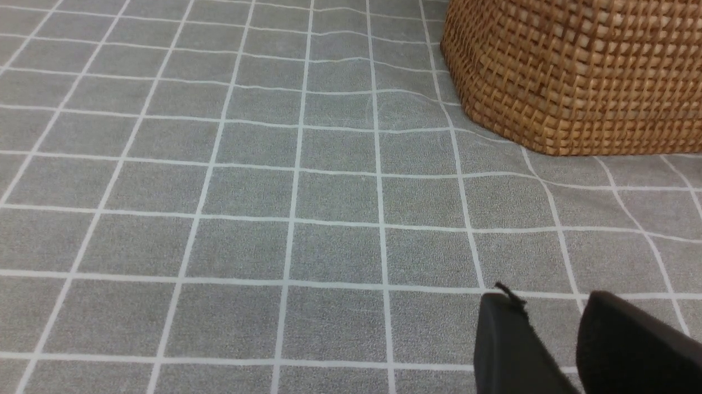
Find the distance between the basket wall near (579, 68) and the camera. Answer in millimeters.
Its depth is about 282 mm.

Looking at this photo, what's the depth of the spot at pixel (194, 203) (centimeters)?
The camera is 26.4 cm from the spot at pixel (194, 203).

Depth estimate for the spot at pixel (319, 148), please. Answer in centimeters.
The spot at pixel (319, 148) sits about 30.4 cm away.

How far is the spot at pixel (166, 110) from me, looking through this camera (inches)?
Roughly 12.4 in.

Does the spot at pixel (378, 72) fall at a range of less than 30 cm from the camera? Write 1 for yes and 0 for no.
0

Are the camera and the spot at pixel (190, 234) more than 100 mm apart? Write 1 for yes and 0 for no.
1

